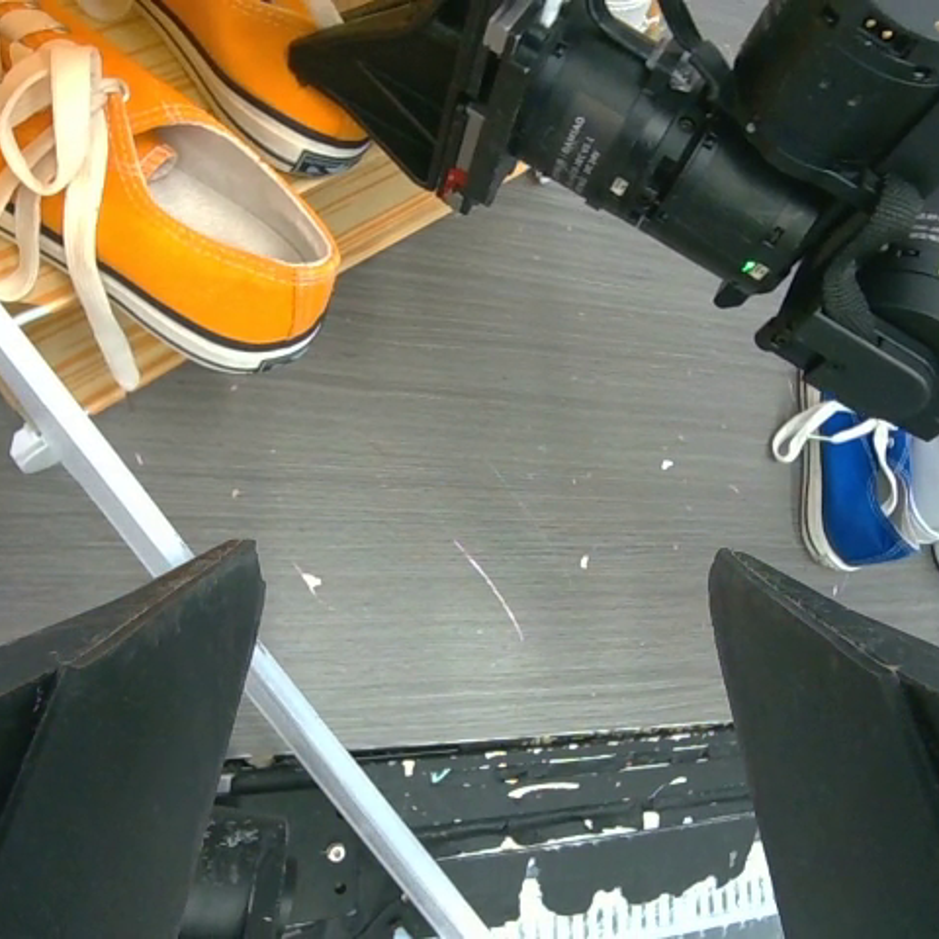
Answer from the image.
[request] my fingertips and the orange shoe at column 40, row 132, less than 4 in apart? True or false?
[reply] False.
